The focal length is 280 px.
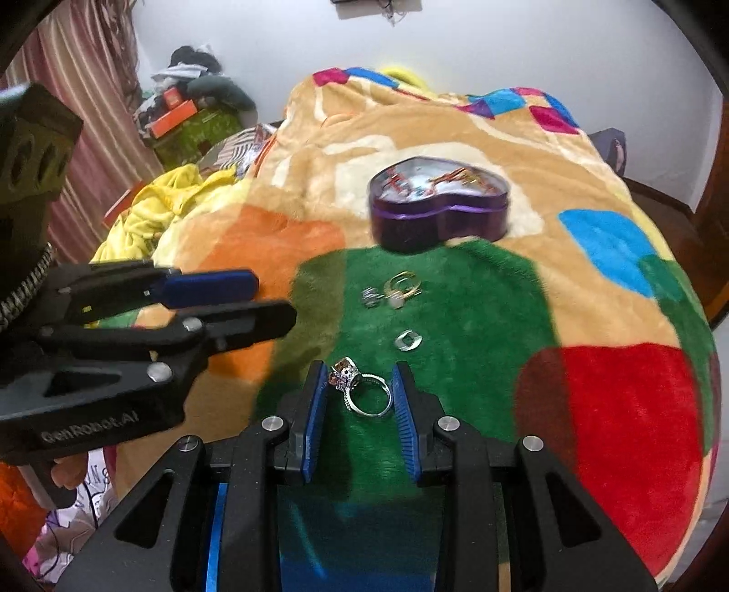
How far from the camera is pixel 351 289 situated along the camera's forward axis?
0.166m

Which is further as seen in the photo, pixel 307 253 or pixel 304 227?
pixel 304 227

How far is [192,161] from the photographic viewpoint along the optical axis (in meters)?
1.318

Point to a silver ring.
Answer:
[364,392]

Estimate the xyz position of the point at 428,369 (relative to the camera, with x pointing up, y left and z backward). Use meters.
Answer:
(-0.031, -0.034, -0.123)

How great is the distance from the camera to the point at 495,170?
8.96 inches

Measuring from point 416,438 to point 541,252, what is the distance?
0.478ft

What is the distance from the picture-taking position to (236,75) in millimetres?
1201

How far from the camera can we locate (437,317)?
0.460 feet

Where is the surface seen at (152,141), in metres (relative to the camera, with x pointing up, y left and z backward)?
(0.977, 1.238, -1.177)

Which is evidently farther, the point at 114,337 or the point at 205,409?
the point at 205,409

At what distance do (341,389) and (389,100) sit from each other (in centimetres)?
59.3

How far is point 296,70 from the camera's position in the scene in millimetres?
1145

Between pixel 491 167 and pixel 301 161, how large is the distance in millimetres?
206

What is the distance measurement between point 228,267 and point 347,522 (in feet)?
0.492

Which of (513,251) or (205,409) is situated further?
(513,251)

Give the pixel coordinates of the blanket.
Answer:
(615, 283)

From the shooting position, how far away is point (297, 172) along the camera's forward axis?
0.279 meters

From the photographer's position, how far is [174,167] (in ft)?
4.491
